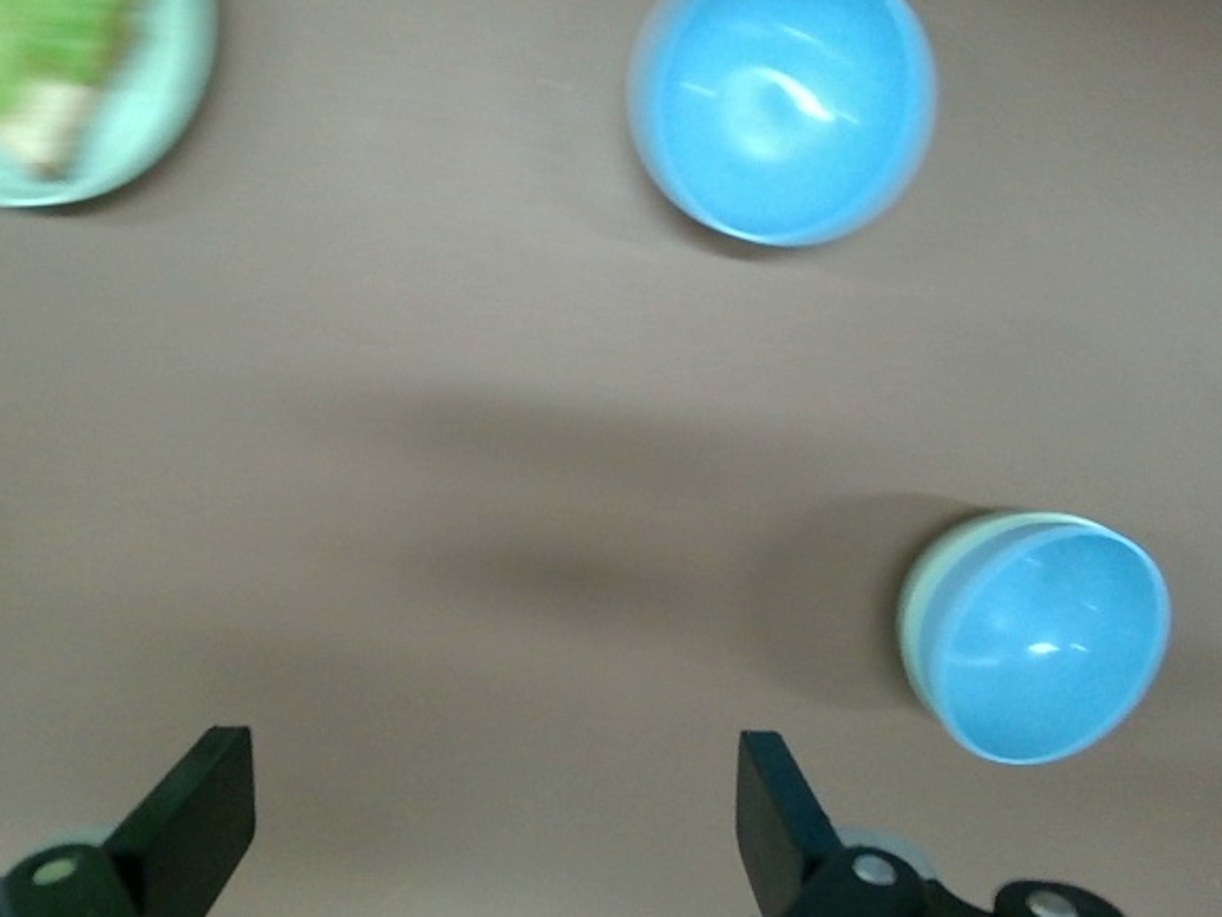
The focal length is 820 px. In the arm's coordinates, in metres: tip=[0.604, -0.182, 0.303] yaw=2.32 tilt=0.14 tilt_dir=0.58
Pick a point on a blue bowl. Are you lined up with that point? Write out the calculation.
Blue bowl: at (1036, 615)
Spot straight below the gripper: (545, 425)
Gap right in the picture: about 0.284 m
Gap up in the picture: about -0.114 m
Picture right, in the arm's axes = (cos(yaw), sin(yaw)) = (cos(2.32), sin(2.32)) = (-0.681, 0.732)
Picture up, in the arm's axes = (-sin(yaw), cos(yaw)) = (-0.732, -0.681)
Move = gap right * picture right + gap up * picture up = 0.284 * (-0.681, 0.732) + (-0.114) * (-0.732, -0.681) = (-0.110, 0.286) m
New position = tip + move = (0.604, -0.182) + (-0.110, 0.286) = (0.494, 0.104) m
Distance to move = sqrt((-0.110)^2 + 0.286^2) = 0.306 m
Lined up (within 0.02 m)? 0.306 >= 0.02, so no
